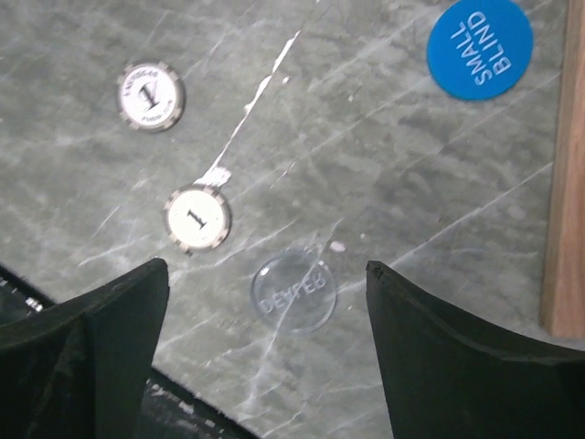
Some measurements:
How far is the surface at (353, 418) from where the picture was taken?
250 mm

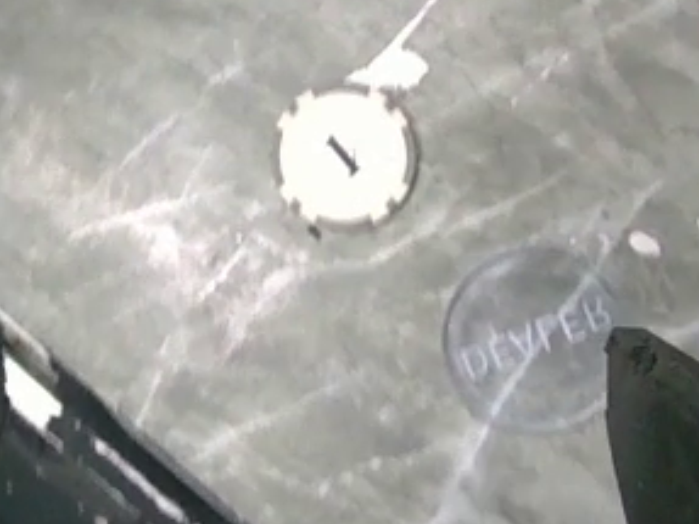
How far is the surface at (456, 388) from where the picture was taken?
292 mm

